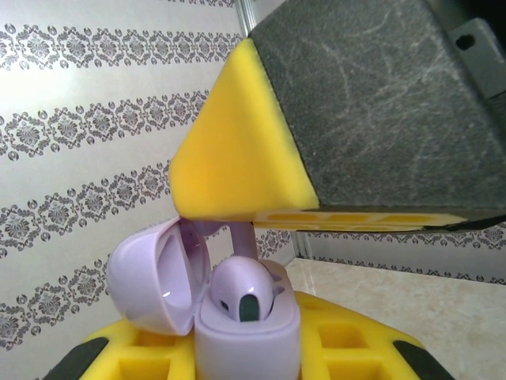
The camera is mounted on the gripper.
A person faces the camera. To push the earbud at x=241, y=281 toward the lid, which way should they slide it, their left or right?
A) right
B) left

A) right

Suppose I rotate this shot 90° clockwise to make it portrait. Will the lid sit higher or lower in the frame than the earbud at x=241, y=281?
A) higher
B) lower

A) higher

